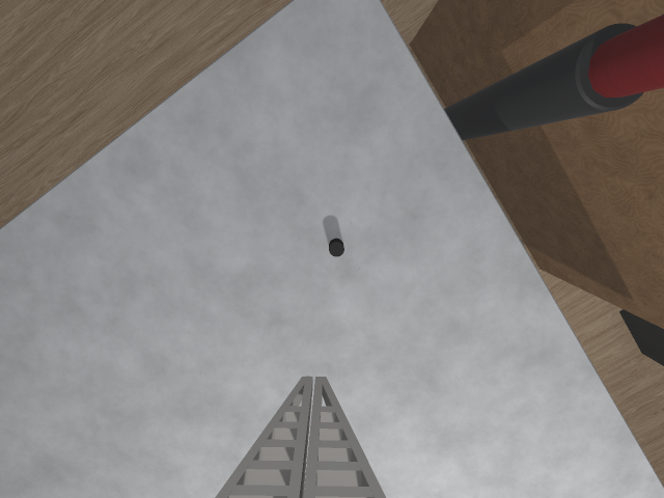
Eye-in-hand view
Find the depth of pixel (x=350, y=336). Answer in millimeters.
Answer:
493
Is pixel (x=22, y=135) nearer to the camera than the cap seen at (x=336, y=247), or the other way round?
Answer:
cap seen at (x=336, y=247)
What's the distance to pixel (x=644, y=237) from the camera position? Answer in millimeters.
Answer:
762
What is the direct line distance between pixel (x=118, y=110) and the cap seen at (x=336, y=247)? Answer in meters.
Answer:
1.25
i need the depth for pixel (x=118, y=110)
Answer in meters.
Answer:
1.30
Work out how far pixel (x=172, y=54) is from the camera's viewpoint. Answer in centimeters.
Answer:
126
